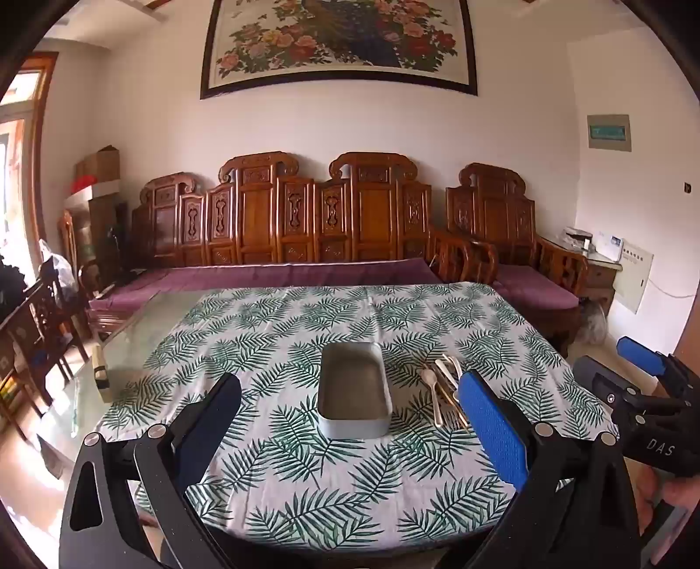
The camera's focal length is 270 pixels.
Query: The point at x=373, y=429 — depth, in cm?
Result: 39 cm.
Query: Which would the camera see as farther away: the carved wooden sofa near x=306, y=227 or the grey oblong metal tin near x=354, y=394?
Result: The carved wooden sofa.
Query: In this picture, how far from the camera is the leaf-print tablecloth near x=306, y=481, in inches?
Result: 13 in.
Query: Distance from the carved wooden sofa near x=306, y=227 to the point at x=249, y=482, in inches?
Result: 55 in.
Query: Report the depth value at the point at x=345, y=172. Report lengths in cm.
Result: 147 cm.
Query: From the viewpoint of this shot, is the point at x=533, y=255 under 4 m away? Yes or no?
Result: Yes.
